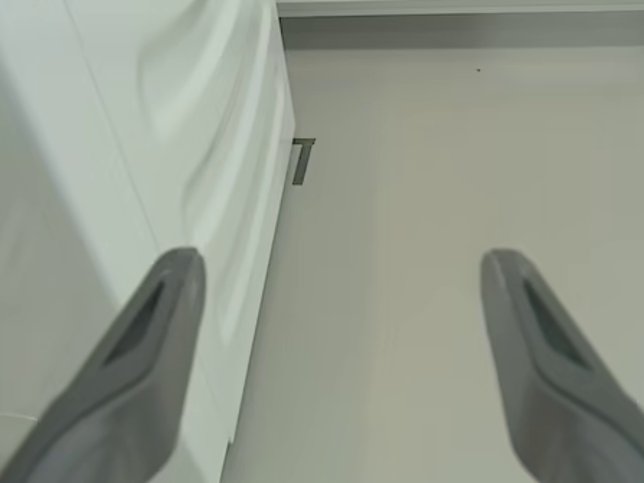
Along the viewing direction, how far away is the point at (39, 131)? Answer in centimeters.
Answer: Approx. 27.2 cm.
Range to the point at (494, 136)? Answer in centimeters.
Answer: Approx. 80.3 cm.
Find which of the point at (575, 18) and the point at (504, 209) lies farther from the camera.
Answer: The point at (575, 18).
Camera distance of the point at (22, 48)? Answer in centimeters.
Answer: Approx. 25.9 cm.
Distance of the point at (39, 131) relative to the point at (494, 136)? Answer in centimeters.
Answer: Approx. 61.6 cm.
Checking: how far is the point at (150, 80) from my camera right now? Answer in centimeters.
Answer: Approx. 38.4 cm.
